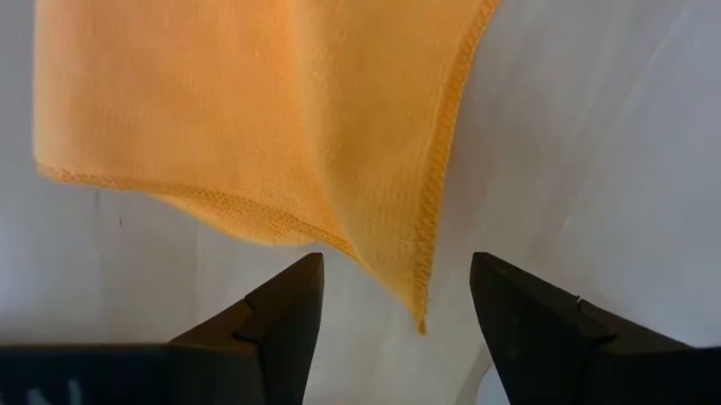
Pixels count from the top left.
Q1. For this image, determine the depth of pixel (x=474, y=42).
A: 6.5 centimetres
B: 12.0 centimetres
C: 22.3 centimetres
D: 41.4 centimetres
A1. B

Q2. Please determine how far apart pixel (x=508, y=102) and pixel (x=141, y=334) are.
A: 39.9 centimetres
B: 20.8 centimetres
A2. B

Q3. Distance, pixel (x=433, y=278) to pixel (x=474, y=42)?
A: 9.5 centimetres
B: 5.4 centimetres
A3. A

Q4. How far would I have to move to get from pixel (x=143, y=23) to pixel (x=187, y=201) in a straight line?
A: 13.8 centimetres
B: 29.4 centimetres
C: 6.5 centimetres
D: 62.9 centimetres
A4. C

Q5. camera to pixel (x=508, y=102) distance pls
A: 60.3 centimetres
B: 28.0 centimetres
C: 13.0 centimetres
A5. C

